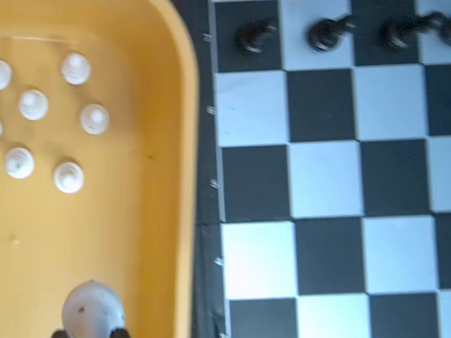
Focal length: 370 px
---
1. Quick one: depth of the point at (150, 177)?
Approx. 19.8 cm
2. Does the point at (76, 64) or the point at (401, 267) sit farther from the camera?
The point at (401, 267)
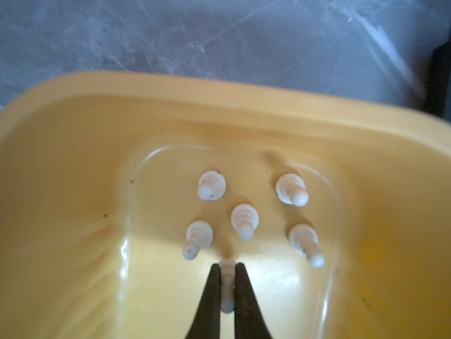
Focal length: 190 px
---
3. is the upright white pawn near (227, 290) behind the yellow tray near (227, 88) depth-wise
Yes
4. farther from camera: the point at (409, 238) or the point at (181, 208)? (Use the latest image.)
The point at (181, 208)
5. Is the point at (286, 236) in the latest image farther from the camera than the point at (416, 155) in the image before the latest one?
No
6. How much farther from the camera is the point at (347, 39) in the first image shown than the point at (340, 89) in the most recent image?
12.3 cm
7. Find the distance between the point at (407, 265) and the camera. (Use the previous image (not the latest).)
Approx. 23.8 cm
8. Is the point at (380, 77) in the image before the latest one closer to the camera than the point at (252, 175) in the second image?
No
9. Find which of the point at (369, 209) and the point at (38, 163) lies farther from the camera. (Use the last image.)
The point at (369, 209)
